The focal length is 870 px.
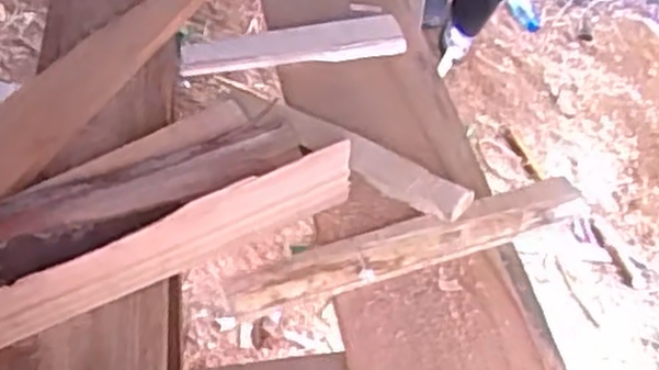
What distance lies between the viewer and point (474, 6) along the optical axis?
2.541 meters

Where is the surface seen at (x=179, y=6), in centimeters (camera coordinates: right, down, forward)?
(-18.4, -21.9, 105.4)

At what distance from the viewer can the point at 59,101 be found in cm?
97.6

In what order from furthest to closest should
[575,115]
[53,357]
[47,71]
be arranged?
[575,115] > [47,71] > [53,357]

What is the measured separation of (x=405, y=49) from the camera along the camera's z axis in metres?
1.031

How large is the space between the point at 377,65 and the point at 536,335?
371 mm

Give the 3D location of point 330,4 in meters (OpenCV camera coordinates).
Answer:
(0.002, -0.254, 1.221)

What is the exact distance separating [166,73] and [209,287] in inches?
24.54

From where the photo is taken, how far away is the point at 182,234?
2.532 ft

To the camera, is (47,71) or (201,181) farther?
(47,71)

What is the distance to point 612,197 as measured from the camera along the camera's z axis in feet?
8.066

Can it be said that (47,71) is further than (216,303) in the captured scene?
No

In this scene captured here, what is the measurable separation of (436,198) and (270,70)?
28.9 centimetres

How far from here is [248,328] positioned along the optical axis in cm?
152.3

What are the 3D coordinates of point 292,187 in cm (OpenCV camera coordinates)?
(-3.5, 0.2, 80.5)

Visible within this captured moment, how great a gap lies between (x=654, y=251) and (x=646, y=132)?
1.275ft

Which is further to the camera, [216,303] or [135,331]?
[216,303]

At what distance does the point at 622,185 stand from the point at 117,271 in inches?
78.44

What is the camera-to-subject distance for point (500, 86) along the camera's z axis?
2.620 meters

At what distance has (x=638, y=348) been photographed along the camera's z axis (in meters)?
2.202

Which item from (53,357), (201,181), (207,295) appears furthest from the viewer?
(207,295)

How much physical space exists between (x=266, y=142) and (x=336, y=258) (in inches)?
5.98

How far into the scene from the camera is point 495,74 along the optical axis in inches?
103.90
